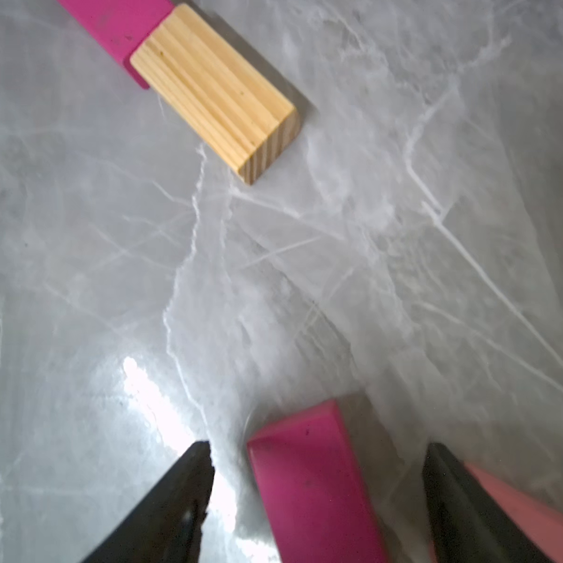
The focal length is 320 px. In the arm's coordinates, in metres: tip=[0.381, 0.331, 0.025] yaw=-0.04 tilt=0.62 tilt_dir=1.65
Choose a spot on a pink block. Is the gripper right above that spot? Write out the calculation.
Pink block: pixel (313, 491)
Where the gripper would land: (320, 461)
Offset right in the picture ≈ -0.002 m
Offset up in the picture ≈ -0.007 m
Picture right, in the arm's axes = (cos(yaw), sin(yaw)) = (cos(-0.04), sin(-0.04)) = (0.999, -0.040)
Picture up, in the arm's axes = (-sin(yaw), cos(yaw)) = (0.040, 0.999)
Move = offset right × picture right + offset up × picture up = -0.002 × (0.999, -0.040) + (-0.007) × (0.040, 0.999) = (-0.002, -0.007) m
Goal = tip + move = (0.381, 0.331) + (-0.002, -0.007) = (0.379, 0.324) m
Length of the move = √((-0.002)² + (-0.007)²) = 0.007 m
Lined up (within 0.02 m)? 0.007 < 0.02, so yes
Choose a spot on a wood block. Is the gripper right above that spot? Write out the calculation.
Wood block: pixel (228, 102)
Where the gripper would land: (320, 461)
Offset right in the picture ≈ -0.032 m
Offset up in the picture ≈ 0.109 m
Picture right, in the arm's axes = (cos(yaw), sin(yaw)) = (cos(-0.04), sin(-0.04)) = (0.999, -0.040)
Picture up, in the arm's axes = (-sin(yaw), cos(yaw)) = (0.040, 0.999)
Move = offset right × picture right + offset up × picture up = -0.032 × (0.999, -0.040) + 0.109 × (0.040, 0.999) = (-0.028, 0.110) m
Goal = tip + move = (0.381, 0.331) + (-0.028, 0.110) = (0.353, 0.441) m
Length of the move = √((-0.028)² + 0.110²) = 0.114 m
Lined up (within 0.02 m)? 0.114 ≥ 0.02, so no
